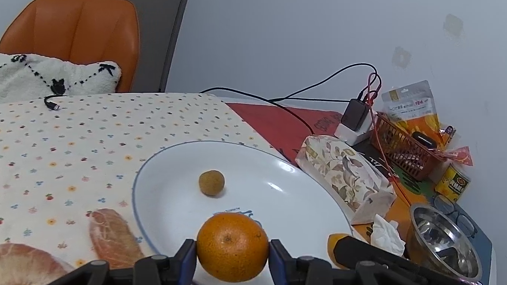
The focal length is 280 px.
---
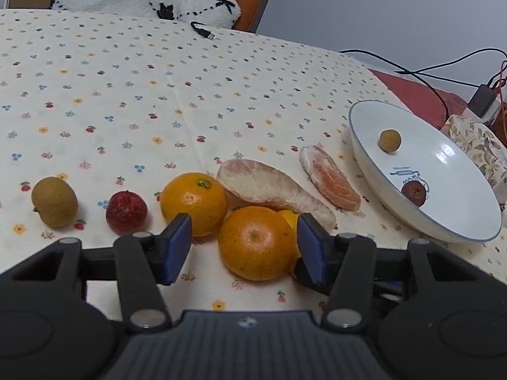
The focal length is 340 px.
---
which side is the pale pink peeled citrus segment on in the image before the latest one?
left
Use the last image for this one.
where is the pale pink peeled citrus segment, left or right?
right
